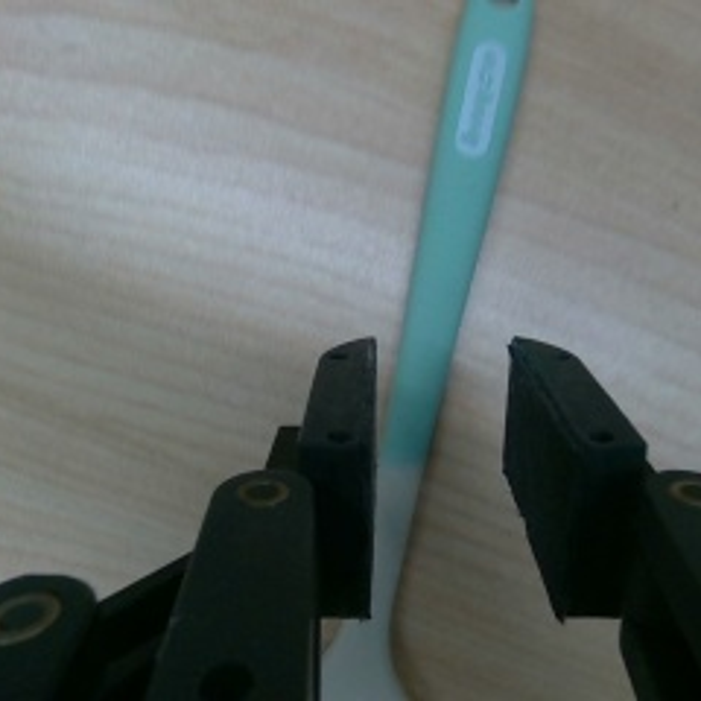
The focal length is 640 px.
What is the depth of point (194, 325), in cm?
13.6
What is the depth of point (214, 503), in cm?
6.8
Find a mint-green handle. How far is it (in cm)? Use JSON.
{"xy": [462, 173], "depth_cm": 13.5}
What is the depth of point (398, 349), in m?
0.14
